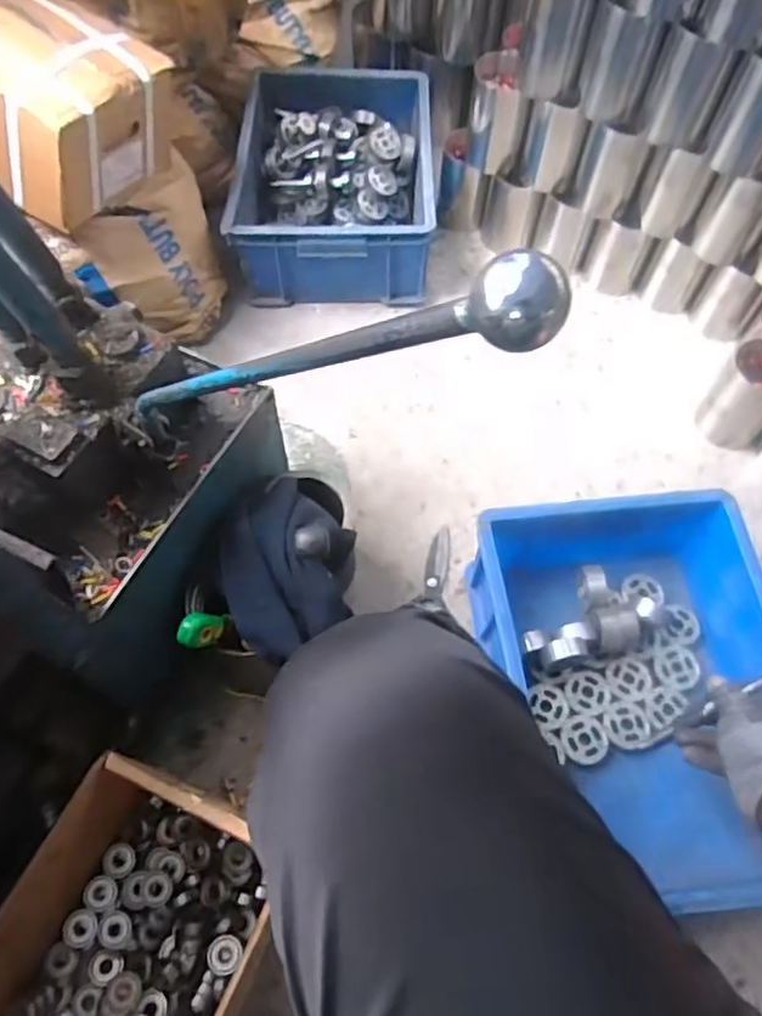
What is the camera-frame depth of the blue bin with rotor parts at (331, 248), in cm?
111.2
